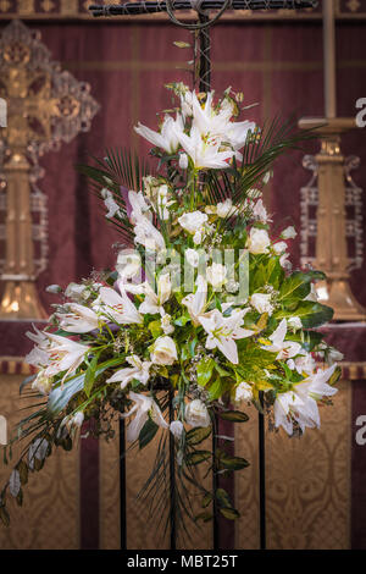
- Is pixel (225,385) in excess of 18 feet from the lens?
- no
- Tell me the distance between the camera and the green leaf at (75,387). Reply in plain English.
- The camera is 10.1 feet from the green leaf at (75,387).
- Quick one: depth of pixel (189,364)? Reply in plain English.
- About 10.1 feet.
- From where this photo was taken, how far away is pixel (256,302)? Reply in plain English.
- Estimated at 9.9 feet.
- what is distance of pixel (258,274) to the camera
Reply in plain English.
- About 10.4 feet from the camera.
